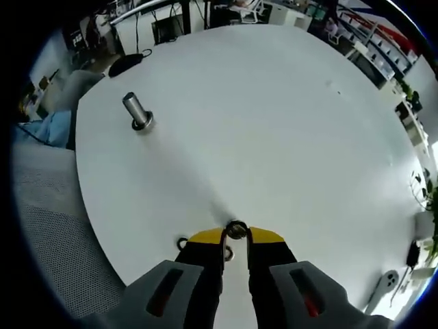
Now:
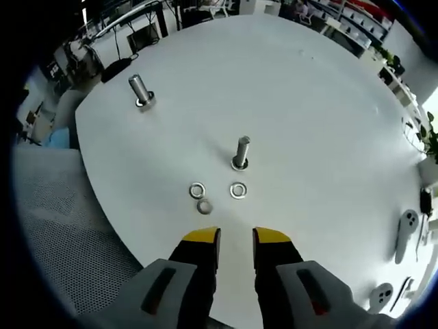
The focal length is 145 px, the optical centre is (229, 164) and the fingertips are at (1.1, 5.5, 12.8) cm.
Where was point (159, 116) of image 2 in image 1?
[156, 143]
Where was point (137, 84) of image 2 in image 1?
[133, 105]
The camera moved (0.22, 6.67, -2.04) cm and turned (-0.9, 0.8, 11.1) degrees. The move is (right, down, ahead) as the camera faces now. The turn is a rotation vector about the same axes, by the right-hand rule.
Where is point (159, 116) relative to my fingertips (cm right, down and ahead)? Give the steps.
In image 1: (156, 143)
Lens distortion: too large to triangulate
Depth ≈ 19.8 cm
Right of the camera ≈ -10.8 cm
Down from the camera ≈ -7.4 cm
Offset = (right, down, depth) - fingertips = (-10.8, -7.4, 19.8) - (1.1, 5.5, 12.8) = (-11.9, -12.9, 7.0) cm
Would closing now pinch that exact spot? no
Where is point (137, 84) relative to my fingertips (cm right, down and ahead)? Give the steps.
In image 1: (133, 105)
Lens distortion: too large to triangulate
Depth ≈ 15.7 cm
Right of the camera ≈ -13.4 cm
Down from the camera ≈ -11.7 cm
Offset = (right, down, depth) - fingertips = (-13.4, -11.7, 15.7) - (1.1, 5.5, 12.8) = (-14.5, -17.2, 2.9) cm
Would closing now pinch that exact spot? no
